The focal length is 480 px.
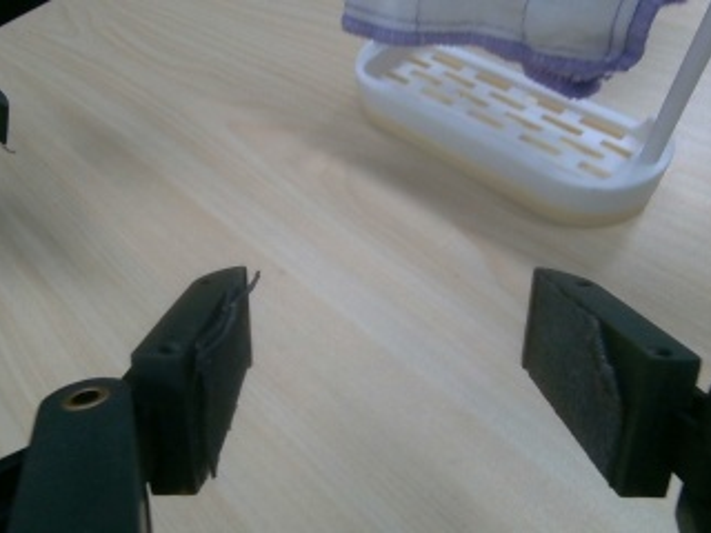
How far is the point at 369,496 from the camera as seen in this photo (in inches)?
6.47

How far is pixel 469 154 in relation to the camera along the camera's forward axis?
9.11 inches

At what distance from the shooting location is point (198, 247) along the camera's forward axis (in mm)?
238

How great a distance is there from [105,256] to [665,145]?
258 mm

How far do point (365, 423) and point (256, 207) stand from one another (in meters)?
0.125

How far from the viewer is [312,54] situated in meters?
0.322

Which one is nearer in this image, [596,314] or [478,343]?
[596,314]

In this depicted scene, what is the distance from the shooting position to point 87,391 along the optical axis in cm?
6.5

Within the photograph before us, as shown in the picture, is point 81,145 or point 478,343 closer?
point 478,343

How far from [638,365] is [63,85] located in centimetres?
39.8

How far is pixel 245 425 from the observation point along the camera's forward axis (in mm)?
183

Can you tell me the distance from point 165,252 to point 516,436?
17.9 cm

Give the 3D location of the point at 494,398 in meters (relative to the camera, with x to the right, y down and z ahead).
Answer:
(0.051, 0.048, 0.178)

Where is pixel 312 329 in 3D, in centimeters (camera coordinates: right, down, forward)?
(-1.8, 2.7, 20.4)

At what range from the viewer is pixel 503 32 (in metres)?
0.186

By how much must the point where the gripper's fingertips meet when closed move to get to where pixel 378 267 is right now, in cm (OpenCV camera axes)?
(0.4, -0.6, 10.5)

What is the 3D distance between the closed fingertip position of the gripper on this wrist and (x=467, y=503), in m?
0.091

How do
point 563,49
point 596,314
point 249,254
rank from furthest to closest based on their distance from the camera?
point 249,254, point 563,49, point 596,314

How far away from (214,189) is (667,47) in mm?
271

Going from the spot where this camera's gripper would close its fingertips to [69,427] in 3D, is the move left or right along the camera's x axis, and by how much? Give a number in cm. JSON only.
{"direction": "left", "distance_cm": 4.1}

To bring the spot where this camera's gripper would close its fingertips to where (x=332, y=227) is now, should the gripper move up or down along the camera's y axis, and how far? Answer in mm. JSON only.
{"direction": "up", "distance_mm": 25}

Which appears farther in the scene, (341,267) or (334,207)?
(334,207)

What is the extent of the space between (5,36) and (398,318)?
0.429m

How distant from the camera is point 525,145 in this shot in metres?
0.233

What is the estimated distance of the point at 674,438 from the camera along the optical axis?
0.069m

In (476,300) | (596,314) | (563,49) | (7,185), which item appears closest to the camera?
(596,314)

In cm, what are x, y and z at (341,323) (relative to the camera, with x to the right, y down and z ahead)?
(-0.6, 2.4, 20.4)
